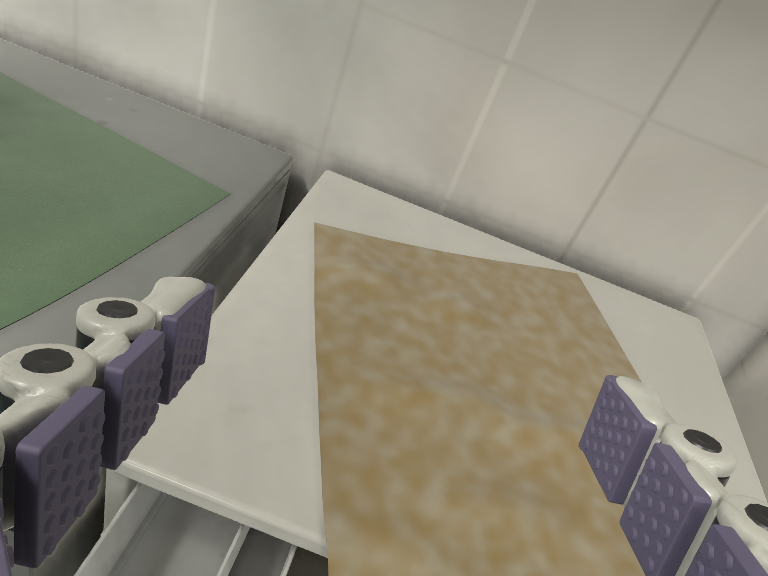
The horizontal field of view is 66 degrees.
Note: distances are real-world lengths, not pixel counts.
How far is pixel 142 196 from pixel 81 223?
0.282 feet

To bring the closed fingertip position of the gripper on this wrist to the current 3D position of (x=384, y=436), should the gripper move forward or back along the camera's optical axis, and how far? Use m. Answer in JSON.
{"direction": "forward", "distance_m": 0.373}

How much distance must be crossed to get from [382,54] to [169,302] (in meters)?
0.740

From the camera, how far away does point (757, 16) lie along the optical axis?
2.238 feet

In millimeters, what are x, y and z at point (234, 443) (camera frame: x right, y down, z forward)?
(-119, 124, 470)

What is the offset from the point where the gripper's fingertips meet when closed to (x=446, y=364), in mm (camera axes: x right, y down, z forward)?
(61, 57, 472)

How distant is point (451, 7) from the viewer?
29.43 inches

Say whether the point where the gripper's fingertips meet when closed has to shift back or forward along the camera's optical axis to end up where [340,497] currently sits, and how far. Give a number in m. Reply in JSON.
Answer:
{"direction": "forward", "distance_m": 0.312}

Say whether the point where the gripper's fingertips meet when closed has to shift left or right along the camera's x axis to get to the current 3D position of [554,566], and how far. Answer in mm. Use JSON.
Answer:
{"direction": "right", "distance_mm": 131}

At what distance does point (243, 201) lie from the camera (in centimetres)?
74.1

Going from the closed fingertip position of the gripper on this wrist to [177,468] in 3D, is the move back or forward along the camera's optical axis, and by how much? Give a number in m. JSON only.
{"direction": "forward", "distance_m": 0.291}

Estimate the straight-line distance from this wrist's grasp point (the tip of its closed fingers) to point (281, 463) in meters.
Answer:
0.353

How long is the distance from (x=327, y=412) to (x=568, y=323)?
1.224 feet

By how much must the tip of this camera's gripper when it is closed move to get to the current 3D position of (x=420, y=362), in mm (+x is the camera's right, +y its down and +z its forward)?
(33, 54, 462)

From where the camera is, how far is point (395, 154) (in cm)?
87.1

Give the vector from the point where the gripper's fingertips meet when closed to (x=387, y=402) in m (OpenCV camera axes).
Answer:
(-0.002, 0.083, 0.398)

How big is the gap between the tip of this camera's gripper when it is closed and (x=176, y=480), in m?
0.346

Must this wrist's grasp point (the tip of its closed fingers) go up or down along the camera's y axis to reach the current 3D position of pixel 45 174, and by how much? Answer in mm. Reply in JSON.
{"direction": "up", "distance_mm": 149}

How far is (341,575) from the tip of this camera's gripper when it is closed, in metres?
0.332

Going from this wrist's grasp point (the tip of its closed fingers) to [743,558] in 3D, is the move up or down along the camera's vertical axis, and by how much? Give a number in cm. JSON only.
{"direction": "down", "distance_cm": 2.0}
